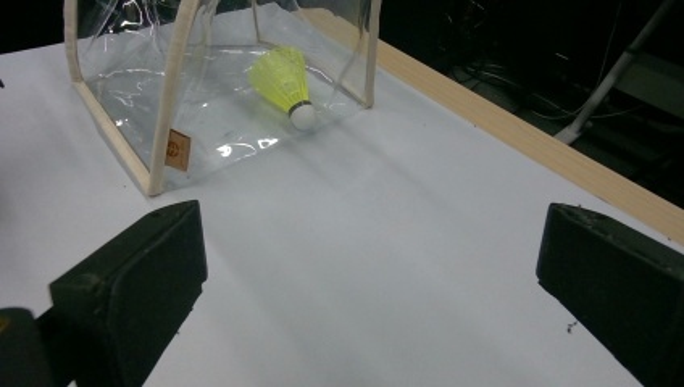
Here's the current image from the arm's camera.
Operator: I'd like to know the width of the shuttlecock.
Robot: Approx. 1.8 in
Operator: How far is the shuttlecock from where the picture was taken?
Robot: Approx. 14.0 in
